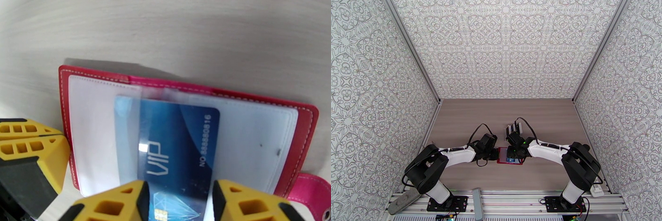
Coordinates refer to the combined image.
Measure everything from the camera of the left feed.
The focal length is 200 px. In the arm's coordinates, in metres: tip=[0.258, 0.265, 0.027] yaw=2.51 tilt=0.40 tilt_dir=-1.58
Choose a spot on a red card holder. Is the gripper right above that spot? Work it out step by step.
Red card holder: at (304, 134)
Spot straight below the gripper: (192, 180)
Error right in the picture ~ 0.059 m
Error up in the picture ~ 0.026 m
Picture right, in the arm's axes = (cos(yaw), sin(yaw)) = (cos(2.51), sin(2.51)) = (-0.807, 0.590)
Picture up, in the arm's axes = (-sin(yaw), cos(yaw)) = (-0.590, -0.807)
Move = error right * picture right + error up * picture up = 0.059 * (-0.807, 0.590) + 0.026 * (-0.590, -0.807) = (-0.063, 0.014) m
Target = tip + move = (0.258, 0.265) + (-0.063, 0.014) = (0.195, 0.279) m
Distance to move = sqrt((-0.063)**2 + 0.014**2) = 0.065 m
Lined up (within 0.02 m)? 0.065 >= 0.02, so no
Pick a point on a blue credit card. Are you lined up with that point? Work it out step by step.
Blue credit card: at (179, 147)
Spot straight below the gripper: (192, 180)
Error right in the picture ~ -0.007 m
Error up in the picture ~ 0.020 m
Picture right, in the arm's axes = (cos(yaw), sin(yaw)) = (cos(2.51), sin(2.51)) = (-0.807, 0.590)
Picture up, in the arm's axes = (-sin(yaw), cos(yaw)) = (-0.590, -0.807)
Move = error right * picture right + error up * picture up = -0.007 * (-0.807, 0.590) + 0.020 * (-0.590, -0.807) = (-0.006, -0.020) m
Target = tip + move = (0.258, 0.265) + (-0.006, -0.020) = (0.252, 0.245) m
Distance to move = sqrt((-0.006)**2 + (-0.020)**2) = 0.021 m
Lined up (within 0.02 m)? 0.021 >= 0.02, so no
